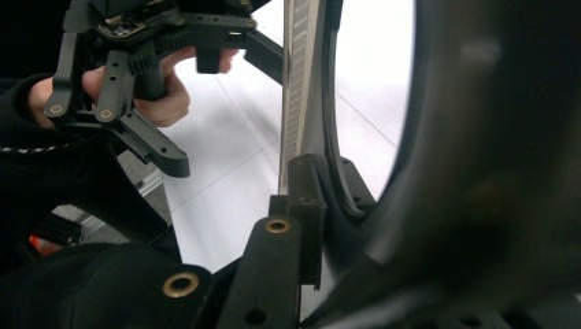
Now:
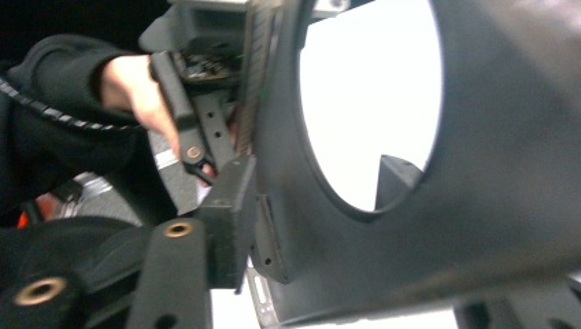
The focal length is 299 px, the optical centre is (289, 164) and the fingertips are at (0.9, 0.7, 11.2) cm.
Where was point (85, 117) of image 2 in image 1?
[26, 144]
